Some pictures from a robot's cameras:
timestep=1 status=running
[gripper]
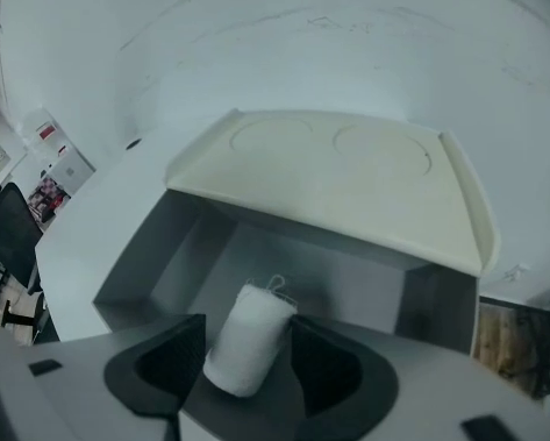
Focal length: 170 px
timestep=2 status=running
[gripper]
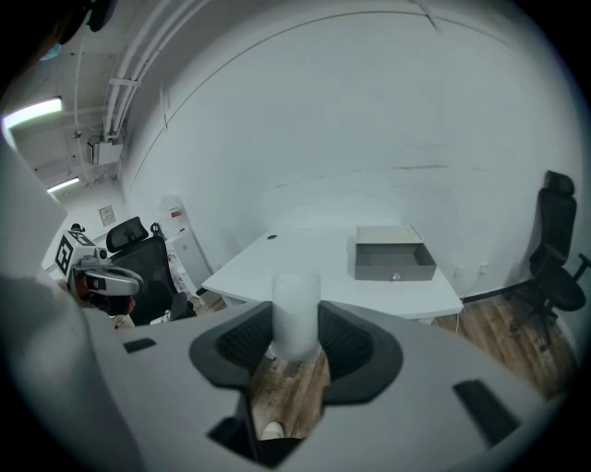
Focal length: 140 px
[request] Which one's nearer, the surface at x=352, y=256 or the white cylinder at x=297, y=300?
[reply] The white cylinder at x=297, y=300.
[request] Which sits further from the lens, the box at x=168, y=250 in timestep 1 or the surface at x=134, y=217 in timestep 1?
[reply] The surface at x=134, y=217 in timestep 1.
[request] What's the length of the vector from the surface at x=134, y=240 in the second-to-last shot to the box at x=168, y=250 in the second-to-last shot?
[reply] 4.1 centimetres.
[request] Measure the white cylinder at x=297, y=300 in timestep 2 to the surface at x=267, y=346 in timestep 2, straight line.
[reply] 4.8 centimetres.
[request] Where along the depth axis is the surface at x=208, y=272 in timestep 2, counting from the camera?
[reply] 142.8 centimetres.
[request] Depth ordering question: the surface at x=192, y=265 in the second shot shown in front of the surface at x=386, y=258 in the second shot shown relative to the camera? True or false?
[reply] False.
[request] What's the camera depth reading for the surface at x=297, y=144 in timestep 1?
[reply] 13.2 centimetres.
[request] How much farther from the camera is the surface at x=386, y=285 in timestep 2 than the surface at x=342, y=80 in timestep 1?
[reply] 4.6 centimetres.
